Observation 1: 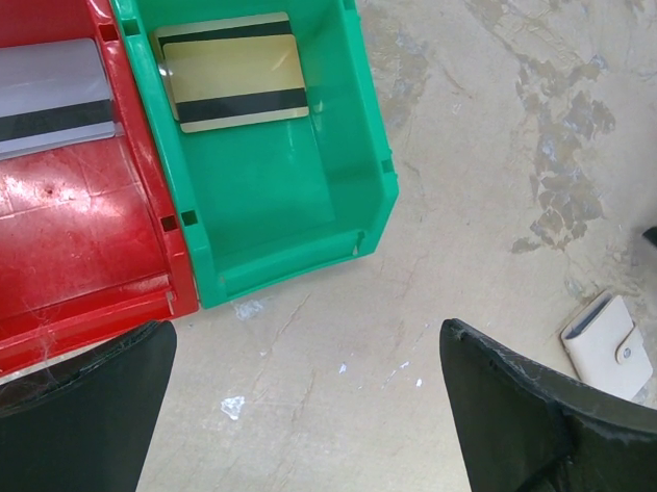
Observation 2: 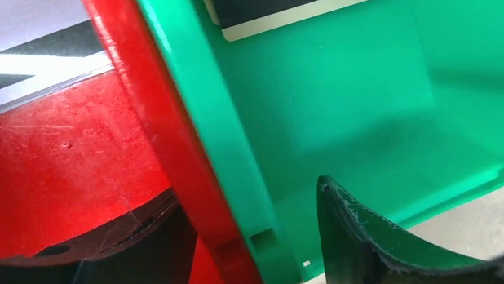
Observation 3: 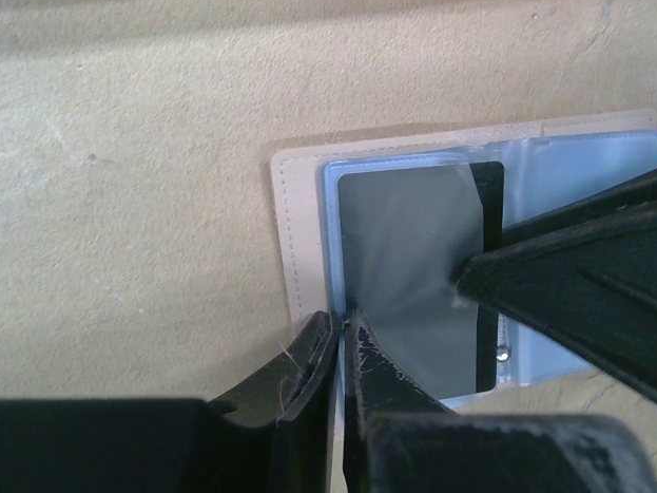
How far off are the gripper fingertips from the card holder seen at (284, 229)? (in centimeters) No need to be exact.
3 cm
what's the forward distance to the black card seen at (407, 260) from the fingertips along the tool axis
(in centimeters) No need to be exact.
2 cm
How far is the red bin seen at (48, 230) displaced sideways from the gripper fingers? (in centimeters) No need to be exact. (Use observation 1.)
Left 16 cm
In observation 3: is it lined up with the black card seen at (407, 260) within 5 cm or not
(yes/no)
Yes
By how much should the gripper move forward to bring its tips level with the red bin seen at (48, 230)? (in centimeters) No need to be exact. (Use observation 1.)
10 cm
